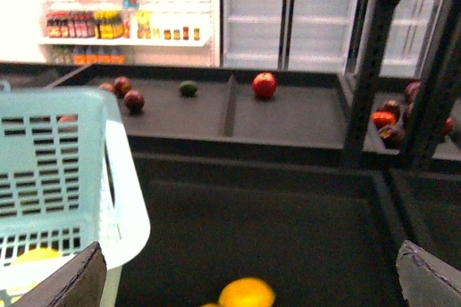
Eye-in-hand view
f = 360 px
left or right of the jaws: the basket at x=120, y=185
left

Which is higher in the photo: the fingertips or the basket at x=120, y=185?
the basket at x=120, y=185

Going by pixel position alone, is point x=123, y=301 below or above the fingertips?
below

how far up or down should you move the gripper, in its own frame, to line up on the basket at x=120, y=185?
down by 9.3 cm

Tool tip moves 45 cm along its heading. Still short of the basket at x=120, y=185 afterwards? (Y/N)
N

